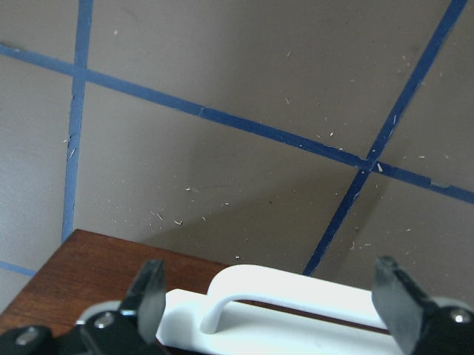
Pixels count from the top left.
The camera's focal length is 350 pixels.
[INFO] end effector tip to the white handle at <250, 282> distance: 0.014 m.
